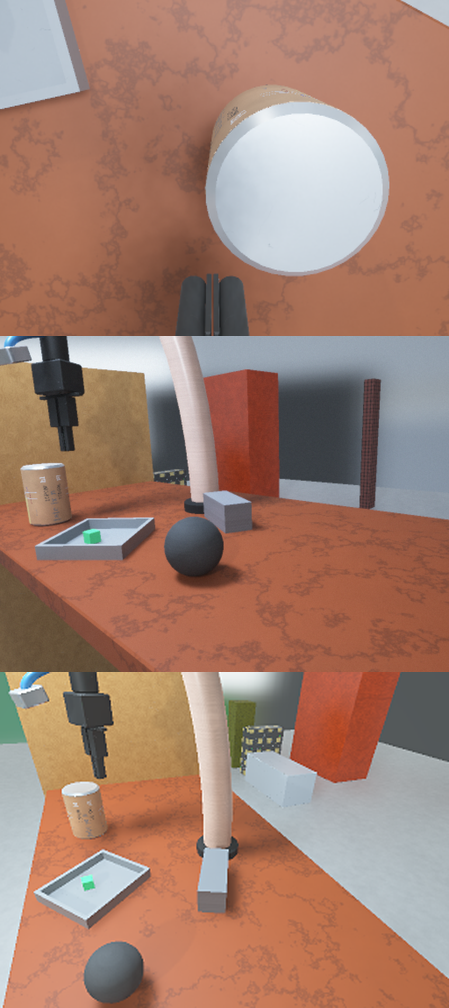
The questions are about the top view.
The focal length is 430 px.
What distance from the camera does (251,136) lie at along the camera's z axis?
0.167 metres

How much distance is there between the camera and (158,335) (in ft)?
1.033

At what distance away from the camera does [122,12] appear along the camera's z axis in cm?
25.9

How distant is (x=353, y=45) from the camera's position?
265 millimetres

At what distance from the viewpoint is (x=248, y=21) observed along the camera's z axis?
0.261 meters

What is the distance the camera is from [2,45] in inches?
10.24

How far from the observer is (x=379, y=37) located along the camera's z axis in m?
0.264

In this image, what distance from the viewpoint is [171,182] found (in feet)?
0.937

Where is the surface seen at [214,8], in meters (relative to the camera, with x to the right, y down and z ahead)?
(-0.006, -0.096, 0.259)

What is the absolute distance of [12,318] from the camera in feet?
1.020
